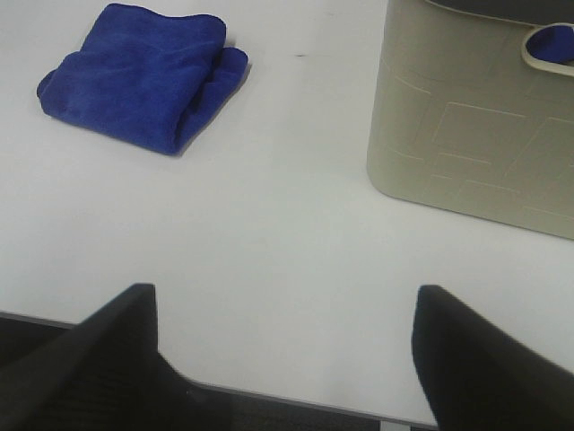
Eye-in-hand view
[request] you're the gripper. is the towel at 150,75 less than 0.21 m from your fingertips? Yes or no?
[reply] No
